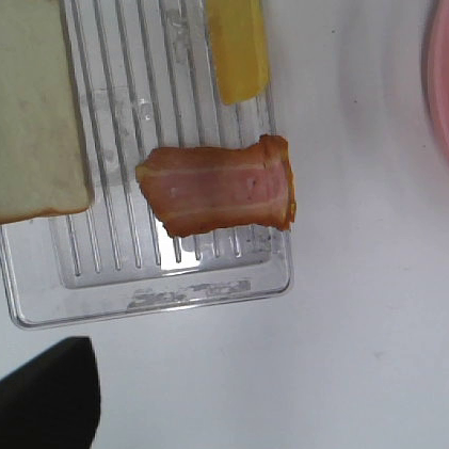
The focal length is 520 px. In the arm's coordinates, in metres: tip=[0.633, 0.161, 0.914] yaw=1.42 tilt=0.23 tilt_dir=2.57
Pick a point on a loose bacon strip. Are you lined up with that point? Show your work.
Loose bacon strip: at (218, 190)
Spot straight below the gripper: (259, 237)
Error right in the image ≈ -0.023 m
Error up in the image ≈ 0.027 m
Image right, in the arm's axes = (cos(yaw), sin(yaw)) = (cos(1.42), sin(1.42)) = (0.150, 0.989)
Image up, in the arm's axes = (-sin(yaw), cos(yaw)) = (-0.989, 0.150)
Move = error right × image right + error up × image up = -0.023 × (0.150, 0.989) + 0.027 × (-0.989, 0.150) = (-0.030, -0.019) m
Goal = tip + move = (0.633, 0.161) + (-0.030, -0.019) = (0.603, 0.142) m
Length of the move = √((-0.030)² + (-0.019)²) = 0.036 m
Lined up (within 0.02 m)? 0.036 ≥ 0.02, so no
